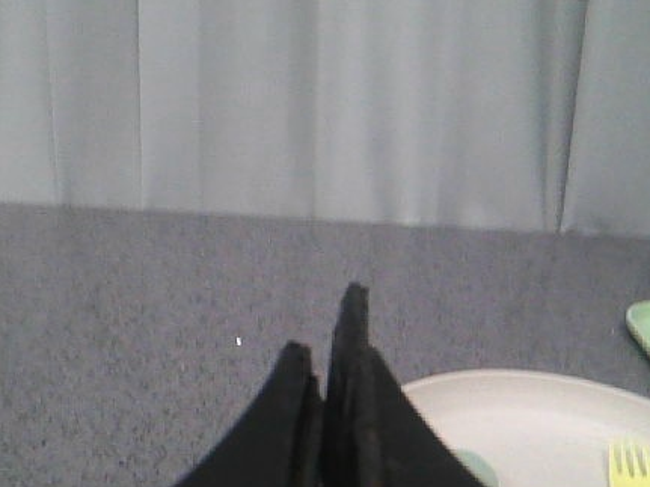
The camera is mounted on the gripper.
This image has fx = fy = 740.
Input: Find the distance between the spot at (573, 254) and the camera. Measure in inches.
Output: 28.5 in.
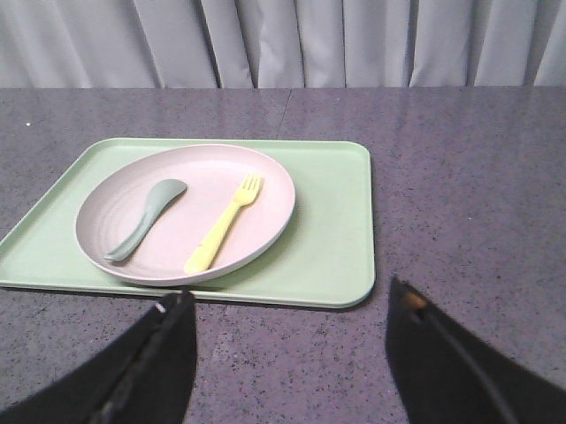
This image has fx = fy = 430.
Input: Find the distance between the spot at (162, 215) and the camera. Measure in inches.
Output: 18.6 in.
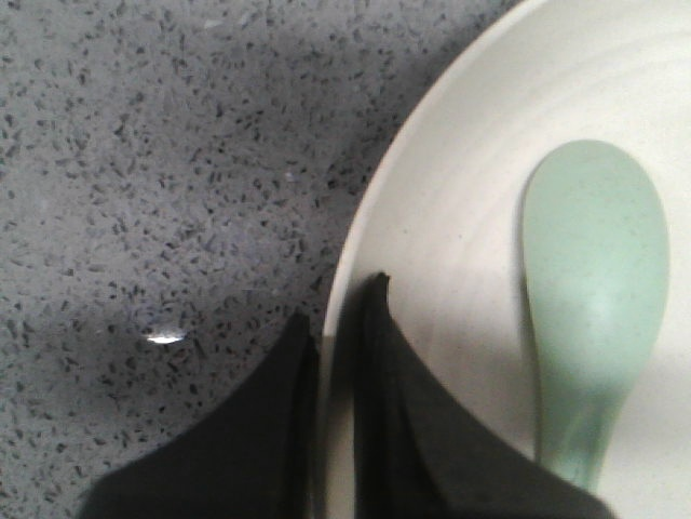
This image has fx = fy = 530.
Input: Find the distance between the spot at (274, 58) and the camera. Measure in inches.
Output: 5.6 in.
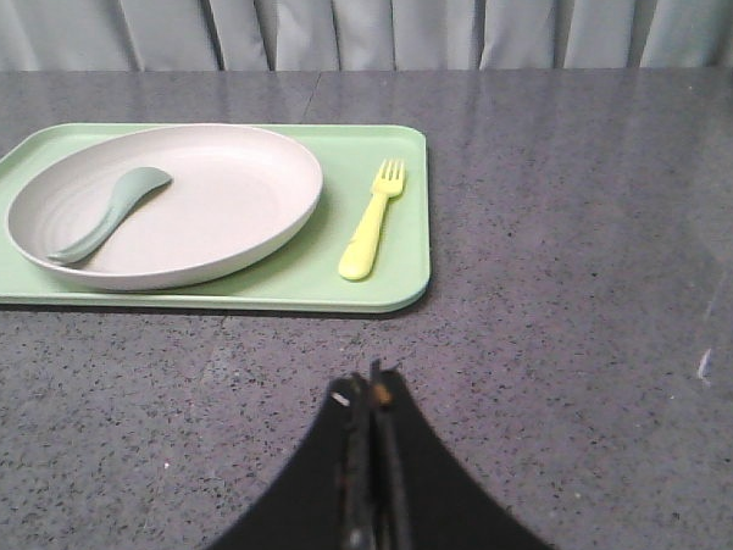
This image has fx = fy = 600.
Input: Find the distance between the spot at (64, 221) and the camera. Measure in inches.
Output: 17.8 in.
